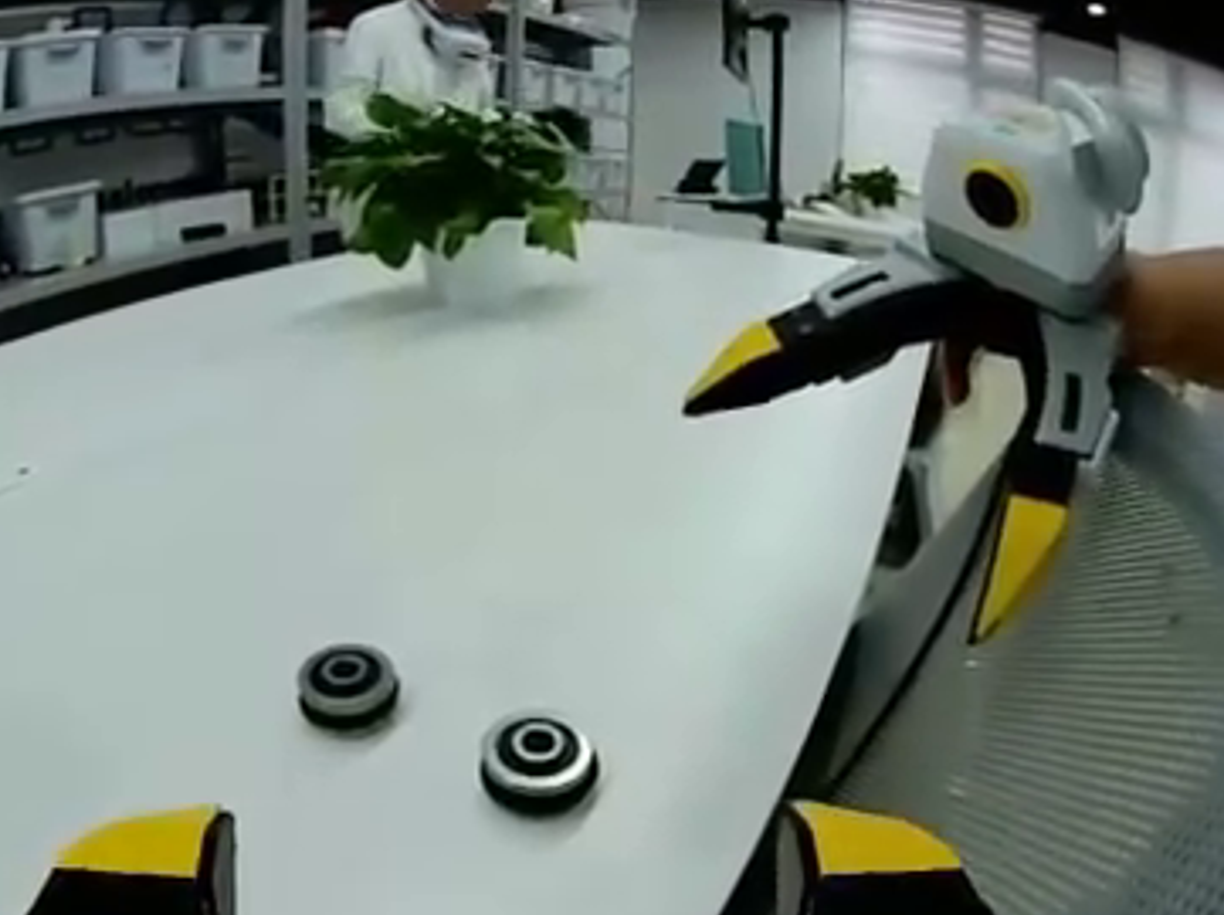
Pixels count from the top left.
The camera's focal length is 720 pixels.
**On screen, is the small metal wheel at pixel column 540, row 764 positioned down or up compared with the potted plant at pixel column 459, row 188?
(a) down
(b) up**
a

**Versus the potted plant, is the small metal wheel closer or farther in camera depth?
(a) farther
(b) closer**
b

**Would the small metal wheel be narrow enough for fingers opened to 20 millimetres?
(a) Yes
(b) No**
b

